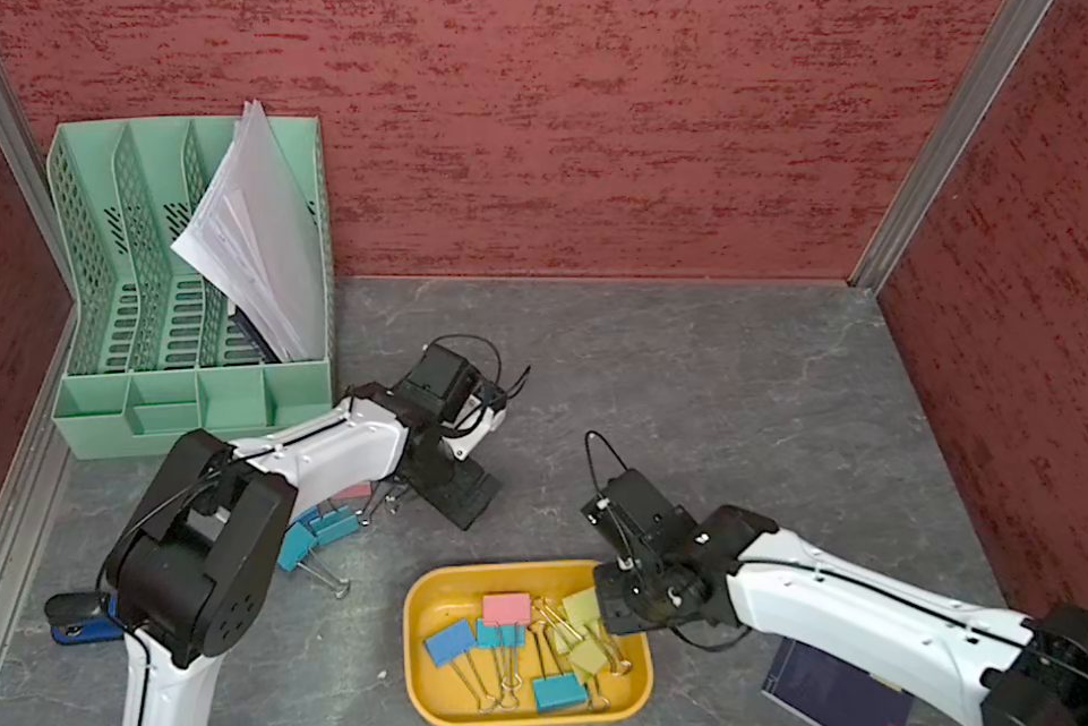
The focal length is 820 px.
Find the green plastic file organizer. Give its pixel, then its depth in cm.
(156, 341), 113.4 cm
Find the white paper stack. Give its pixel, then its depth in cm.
(255, 231), 95.7 cm
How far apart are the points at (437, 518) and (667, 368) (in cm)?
39.4
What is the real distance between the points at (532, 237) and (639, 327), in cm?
20.4
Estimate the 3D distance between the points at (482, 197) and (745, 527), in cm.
65.5
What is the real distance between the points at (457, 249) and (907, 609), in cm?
83.1
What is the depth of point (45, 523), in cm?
100.1
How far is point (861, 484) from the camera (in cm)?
102.3
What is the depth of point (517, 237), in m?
1.212
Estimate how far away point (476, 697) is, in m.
0.851
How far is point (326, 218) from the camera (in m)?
1.162
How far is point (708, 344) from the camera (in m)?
1.166
